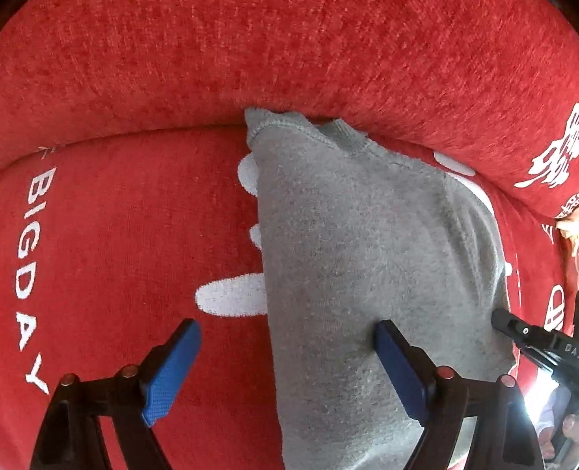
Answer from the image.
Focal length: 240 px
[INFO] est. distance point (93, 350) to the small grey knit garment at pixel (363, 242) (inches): 7.0
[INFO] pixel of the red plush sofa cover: (127, 242)
